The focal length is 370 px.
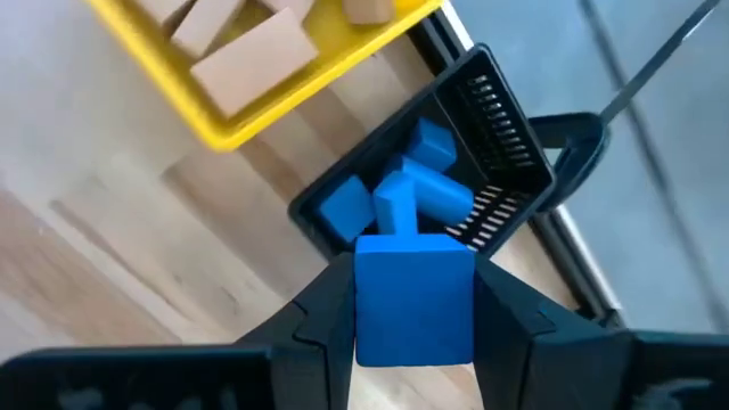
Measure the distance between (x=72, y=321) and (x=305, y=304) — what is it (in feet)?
0.664

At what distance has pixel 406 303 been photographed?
87 mm

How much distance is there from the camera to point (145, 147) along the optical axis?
0.673 ft

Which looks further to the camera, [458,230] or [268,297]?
[458,230]

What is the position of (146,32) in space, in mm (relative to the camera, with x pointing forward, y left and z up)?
(193, 118, 92)

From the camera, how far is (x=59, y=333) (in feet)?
0.652

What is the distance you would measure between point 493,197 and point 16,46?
29.2 centimetres

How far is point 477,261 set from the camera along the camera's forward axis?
9.4 cm

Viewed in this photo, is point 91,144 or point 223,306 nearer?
point 91,144

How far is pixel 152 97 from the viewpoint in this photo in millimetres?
204

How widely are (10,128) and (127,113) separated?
0.164ft

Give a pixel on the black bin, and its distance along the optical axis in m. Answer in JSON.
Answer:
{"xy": [500, 136], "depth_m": 0.259}

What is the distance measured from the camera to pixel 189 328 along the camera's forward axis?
228mm

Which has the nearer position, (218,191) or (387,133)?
(218,191)

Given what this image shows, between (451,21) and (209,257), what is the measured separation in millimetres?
224

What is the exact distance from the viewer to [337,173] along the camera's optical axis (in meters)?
0.201

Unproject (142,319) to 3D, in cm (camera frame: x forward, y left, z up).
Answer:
(21.6, 13.4, -6.7)

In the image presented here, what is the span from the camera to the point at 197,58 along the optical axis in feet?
0.667
